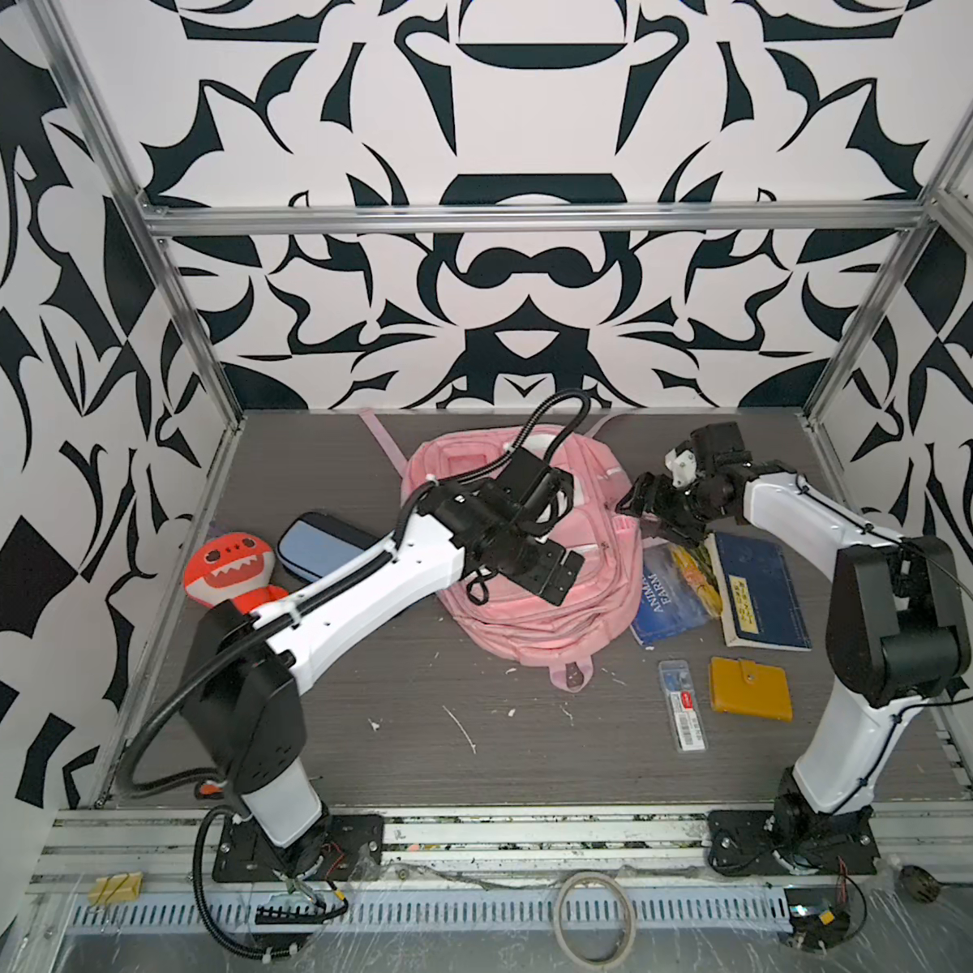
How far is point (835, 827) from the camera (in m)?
0.654
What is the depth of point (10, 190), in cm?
71.7
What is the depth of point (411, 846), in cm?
76.3
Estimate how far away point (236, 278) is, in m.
1.051
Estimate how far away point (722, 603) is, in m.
0.944
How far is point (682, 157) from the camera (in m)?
0.909
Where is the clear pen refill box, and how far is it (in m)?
(681, 701), 0.855 m
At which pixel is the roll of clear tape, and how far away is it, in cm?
(623, 953), 67.6 cm
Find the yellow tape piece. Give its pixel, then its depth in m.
(115, 887), 0.714 m
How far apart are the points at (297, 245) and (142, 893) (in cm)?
92.3
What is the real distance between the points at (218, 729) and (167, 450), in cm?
74.2
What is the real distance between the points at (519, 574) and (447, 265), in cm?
58.2
